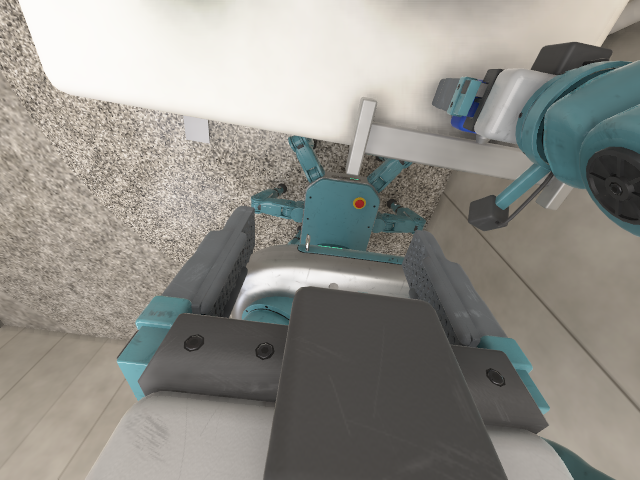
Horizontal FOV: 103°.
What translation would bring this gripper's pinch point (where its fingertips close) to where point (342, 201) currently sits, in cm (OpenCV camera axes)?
(7.6, -14.2, 79.5)

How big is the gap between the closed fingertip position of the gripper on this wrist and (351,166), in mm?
199

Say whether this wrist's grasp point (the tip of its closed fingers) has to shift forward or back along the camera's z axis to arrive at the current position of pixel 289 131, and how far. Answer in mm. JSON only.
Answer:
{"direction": "forward", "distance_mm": 190}

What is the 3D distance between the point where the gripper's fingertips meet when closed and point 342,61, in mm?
248

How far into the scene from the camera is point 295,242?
1231 millimetres

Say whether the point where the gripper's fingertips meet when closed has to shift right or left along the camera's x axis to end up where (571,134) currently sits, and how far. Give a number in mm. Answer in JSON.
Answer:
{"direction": "right", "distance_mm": 140}

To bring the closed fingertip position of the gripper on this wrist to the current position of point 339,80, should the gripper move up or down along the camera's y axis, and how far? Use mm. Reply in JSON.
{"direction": "up", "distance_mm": 189}

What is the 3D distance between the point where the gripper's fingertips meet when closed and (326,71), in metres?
0.24

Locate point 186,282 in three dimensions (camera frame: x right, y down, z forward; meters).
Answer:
(-0.048, 0.015, 0.093)

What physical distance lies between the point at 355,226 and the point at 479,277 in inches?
18.11

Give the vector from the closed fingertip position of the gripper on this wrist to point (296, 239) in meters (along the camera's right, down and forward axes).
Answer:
(-0.122, -0.001, 1.087)

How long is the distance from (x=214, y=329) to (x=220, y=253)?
0.157 ft

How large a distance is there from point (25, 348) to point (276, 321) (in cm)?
247.8

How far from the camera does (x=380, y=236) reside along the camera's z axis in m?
1.34

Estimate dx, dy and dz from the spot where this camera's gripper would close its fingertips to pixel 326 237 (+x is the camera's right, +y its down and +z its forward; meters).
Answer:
(0.019, -0.009, 0.885)

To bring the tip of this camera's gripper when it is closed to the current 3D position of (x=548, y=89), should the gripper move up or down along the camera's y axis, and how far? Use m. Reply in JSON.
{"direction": "up", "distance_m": 0.101}

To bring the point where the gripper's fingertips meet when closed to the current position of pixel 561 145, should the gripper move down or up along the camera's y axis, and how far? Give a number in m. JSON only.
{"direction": "up", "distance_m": 0.059}

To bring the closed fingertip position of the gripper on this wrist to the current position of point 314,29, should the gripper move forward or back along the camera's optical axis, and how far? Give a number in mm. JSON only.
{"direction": "forward", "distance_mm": 123}

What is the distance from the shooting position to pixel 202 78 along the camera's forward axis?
31.1cm

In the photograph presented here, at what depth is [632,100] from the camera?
13.5 centimetres
